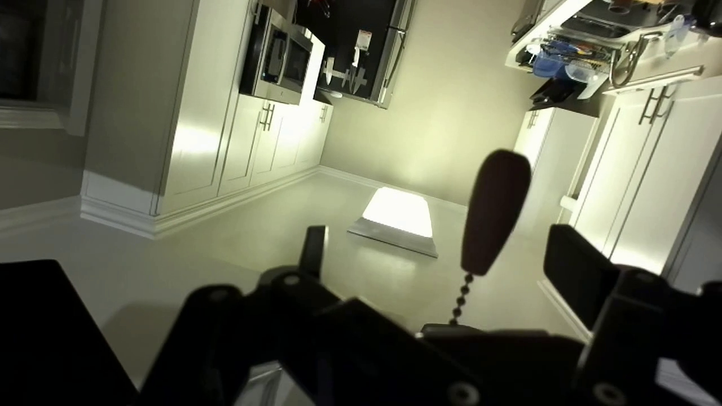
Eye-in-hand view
which is nearer, the spot at (636, 118) or the spot at (385, 230)
Answer: the spot at (636, 118)
Which is closer: the spot at (561, 120), the spot at (131, 276)?
Answer: the spot at (131, 276)
The spot at (137, 124) is how far from the camera? Roughly is fine.
Answer: about 5 feet
Work out how far the spot at (636, 118) is from the spot at (135, 105). Roughly is fine.
Answer: about 8 feet
How far back from the lens is the spot at (62, 193)? Roughly is fine.
Answer: about 5 feet
